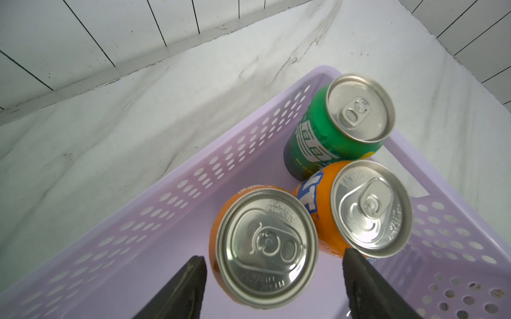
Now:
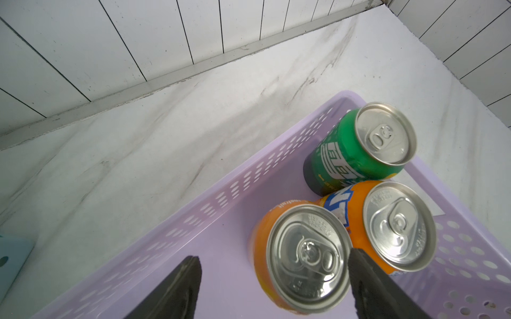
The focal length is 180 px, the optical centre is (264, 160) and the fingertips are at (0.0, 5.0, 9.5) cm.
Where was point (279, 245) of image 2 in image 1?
[233, 236]
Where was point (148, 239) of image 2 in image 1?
[98, 233]
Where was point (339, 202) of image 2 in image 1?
[309, 186]
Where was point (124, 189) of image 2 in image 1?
[89, 182]
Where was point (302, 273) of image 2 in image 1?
[258, 264]
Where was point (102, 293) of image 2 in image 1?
[53, 294]
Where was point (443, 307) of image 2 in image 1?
[428, 290]
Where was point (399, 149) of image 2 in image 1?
[376, 124]
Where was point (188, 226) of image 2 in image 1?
[151, 219]
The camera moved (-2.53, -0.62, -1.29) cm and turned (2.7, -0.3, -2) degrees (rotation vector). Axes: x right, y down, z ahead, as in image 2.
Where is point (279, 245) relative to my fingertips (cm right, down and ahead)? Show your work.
In image 1: (233, 236)
Lens distortion: small
Without the rotation = (233, 236) rotated by (-2.7, 0.3, 2) degrees = (230, 245)
Shift in x = 230 − 279 = -49 px
Pixels from centre = 230 − 264 = -34 px
Depth = (focal length × move right − pixels from centre × move ahead) / shift = (180 × (-2.53) − (-34) × (-1.29)) / (-49) = (-455.4 − 43.86) / (-49) = -499.26 / (-49) = 10.2 cm
Right of the camera ≈ 0.8 cm
Down from the camera ≈ 4.6 cm
From the fingertips = (right, down, depth) − fingertips = (0.8, 4.6, 10.2) − (0.0, 5.0, 9.5) = (0.8, -0.4, 0.7) cm
Is that point where the fingertips would close? maybe
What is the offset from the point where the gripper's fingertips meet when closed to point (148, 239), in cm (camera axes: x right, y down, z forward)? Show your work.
In image 1: (98, 233)
Lens distortion: small
Without the rotation = (98, 233) rotated by (-2.7, 0.3, 2) degrees = (94, 237)
Shift in x = 94 − 148 = -54 px
Pixels from centre = 94 − 264 = -170 px
Depth = (focal length × move right − pixels from centre × move ahead) / shift = (180 × (-2.53) − (-170) × (-1.29)) / (-54) = (-455.4 − 219.3) / (-54) = -674.7 / (-54) = 12.5 cm
Right of the camera ≈ -8.1 cm
Down from the camera ≈ 5.2 cm
From the fingertips = (right, down, depth) − fingertips = (-8.1, 5.2, 12.5) − (0.0, 5.0, 9.5) = (-8.1, 0.2, 3.0) cm
Is that point where the fingertips would close? no
